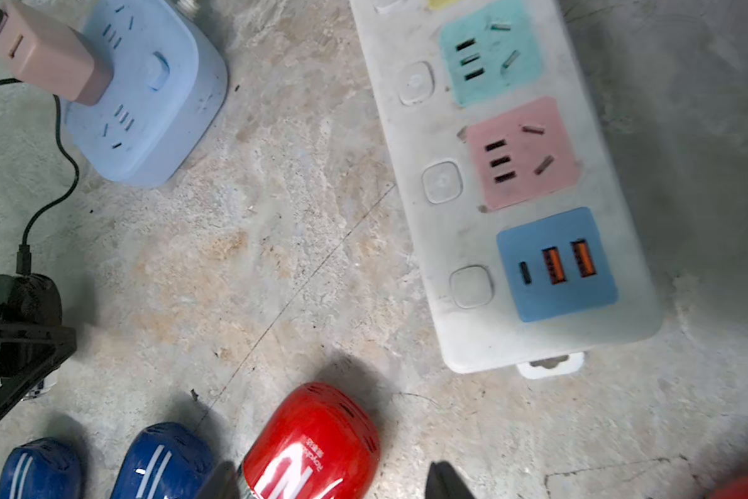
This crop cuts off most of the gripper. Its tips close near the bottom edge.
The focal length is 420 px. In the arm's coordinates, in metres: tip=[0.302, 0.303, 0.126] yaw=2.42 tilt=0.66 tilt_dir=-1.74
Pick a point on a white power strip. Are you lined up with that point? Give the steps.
White power strip: at (539, 287)
Going straight down, the gripper lands at: (421, 380)
Offset right in the image ~ 0.049 m
Offset up in the image ~ 0.042 m
Image right, in the arm's axes = (cos(yaw), sin(yaw)) = (cos(2.42), sin(2.42)) = (-0.751, 0.661)
Image up, in the arm's axes = (-sin(yaw), cos(yaw)) = (-0.661, -0.751)
Move = offset right * image right + offset up * image up = 0.049 * (-0.751, 0.661) + 0.042 * (-0.661, -0.751) = (-0.065, 0.001) m
New position = tip + move = (0.302, 0.303) + (-0.065, 0.001) = (0.237, 0.304) m
Length of the move = sqrt((-0.065)**2 + 0.001**2) = 0.065 m
Lined up (within 0.02 m)? 0.065 >= 0.02, so no
